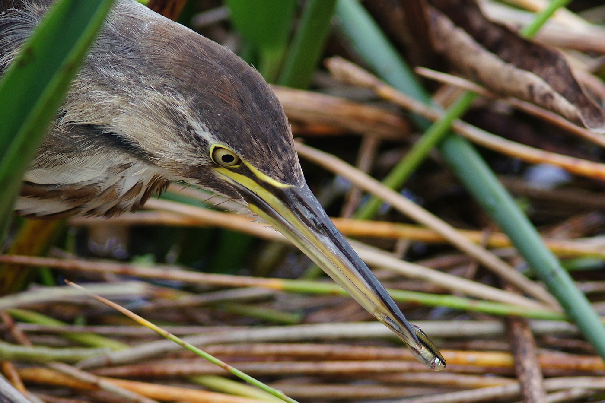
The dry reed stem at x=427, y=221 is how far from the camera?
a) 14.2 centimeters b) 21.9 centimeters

b) 21.9 centimeters

